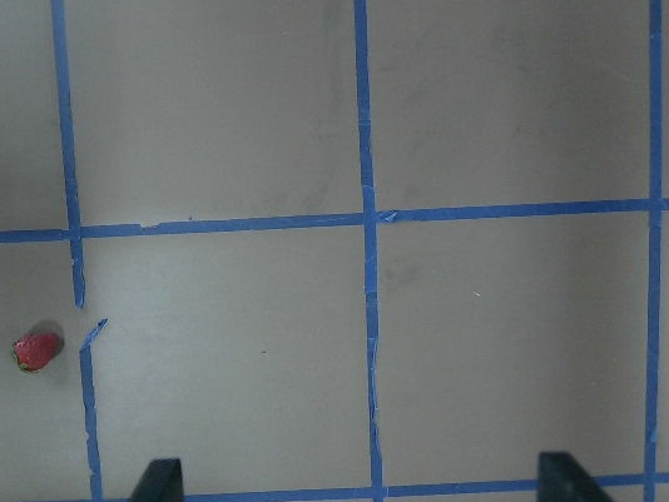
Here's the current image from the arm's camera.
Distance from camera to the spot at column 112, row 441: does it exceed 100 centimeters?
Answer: nope
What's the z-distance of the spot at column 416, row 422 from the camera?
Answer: 49.9 centimeters
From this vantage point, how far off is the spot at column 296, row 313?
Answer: 48.7 centimeters
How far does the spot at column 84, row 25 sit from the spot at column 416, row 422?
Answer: 42.6 centimeters
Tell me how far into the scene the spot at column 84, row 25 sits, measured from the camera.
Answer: 46.0 centimeters
